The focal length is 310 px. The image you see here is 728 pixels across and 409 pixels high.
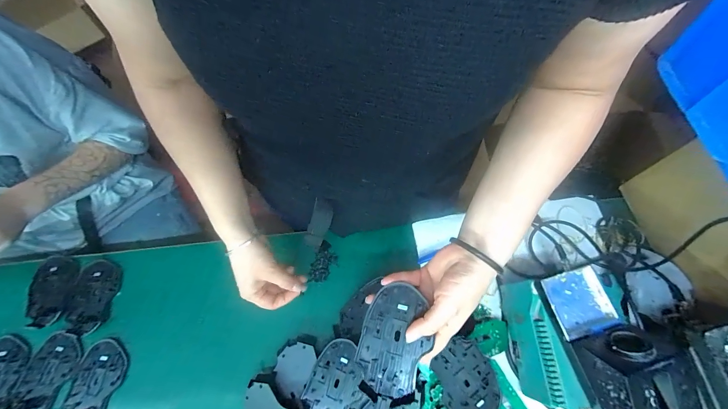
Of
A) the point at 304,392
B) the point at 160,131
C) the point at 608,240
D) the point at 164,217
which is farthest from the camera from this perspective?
the point at 164,217

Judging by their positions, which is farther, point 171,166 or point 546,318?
point 171,166

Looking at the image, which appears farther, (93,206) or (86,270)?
(93,206)

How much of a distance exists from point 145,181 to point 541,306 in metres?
0.828

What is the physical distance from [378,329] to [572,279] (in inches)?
9.62

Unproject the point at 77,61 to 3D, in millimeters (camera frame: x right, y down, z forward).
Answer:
(-502, -250, 535)

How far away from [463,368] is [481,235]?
0.189 metres

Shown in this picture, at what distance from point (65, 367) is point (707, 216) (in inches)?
37.43

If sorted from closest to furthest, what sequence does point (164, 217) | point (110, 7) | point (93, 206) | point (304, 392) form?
point (110, 7), point (304, 392), point (93, 206), point (164, 217)

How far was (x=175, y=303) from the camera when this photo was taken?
49.3 cm

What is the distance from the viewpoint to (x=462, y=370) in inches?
15.17

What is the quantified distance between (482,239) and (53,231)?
33.07 inches

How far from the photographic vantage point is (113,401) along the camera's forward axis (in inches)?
17.12

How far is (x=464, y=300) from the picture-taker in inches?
11.63

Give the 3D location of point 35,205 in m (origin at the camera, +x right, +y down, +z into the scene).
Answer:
(-0.552, 0.001, 0.514)

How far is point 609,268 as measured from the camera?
45.6 centimetres

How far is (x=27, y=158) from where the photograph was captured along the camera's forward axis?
53.2 centimetres

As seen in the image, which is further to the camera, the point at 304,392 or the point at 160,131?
the point at 304,392

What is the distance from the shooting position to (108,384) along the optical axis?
444 millimetres

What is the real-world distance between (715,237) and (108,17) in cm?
72.2

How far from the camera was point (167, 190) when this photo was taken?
0.768 metres

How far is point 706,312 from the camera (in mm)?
407

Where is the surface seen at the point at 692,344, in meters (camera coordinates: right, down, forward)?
(0.369, 0.157, 0.343)
